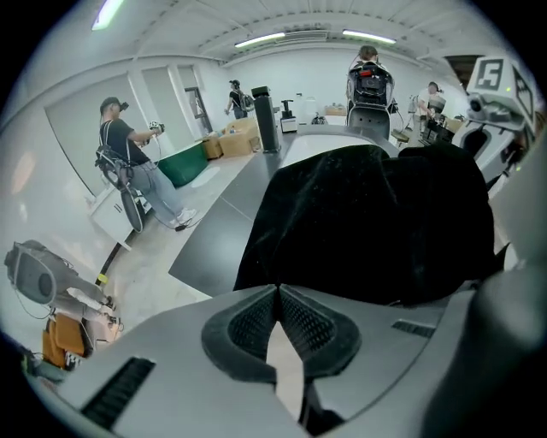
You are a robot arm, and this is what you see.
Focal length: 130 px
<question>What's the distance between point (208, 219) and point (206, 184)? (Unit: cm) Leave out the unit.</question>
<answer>206</answer>
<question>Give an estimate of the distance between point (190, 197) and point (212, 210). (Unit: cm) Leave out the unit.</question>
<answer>196</answer>
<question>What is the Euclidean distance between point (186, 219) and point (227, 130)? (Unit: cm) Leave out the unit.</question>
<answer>217</answer>
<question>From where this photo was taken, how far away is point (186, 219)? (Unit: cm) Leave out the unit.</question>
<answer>142</answer>
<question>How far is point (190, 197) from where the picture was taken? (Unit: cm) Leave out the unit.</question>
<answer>174</answer>
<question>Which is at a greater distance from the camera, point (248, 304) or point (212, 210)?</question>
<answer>point (212, 210)</answer>
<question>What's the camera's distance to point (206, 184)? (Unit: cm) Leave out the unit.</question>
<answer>191</answer>
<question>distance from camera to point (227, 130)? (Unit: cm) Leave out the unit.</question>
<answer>237</answer>
